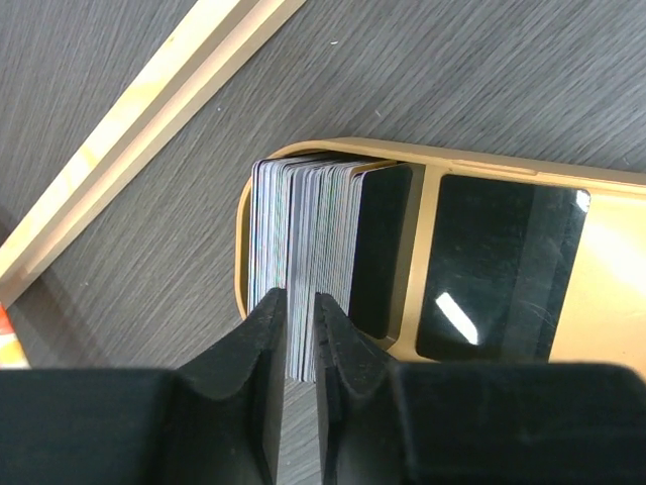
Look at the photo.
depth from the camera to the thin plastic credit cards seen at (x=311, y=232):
15.2 cm
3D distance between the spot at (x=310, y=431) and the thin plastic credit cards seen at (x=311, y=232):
15.6 cm
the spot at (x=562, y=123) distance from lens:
16.3 cm
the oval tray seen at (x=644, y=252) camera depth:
16.3 cm
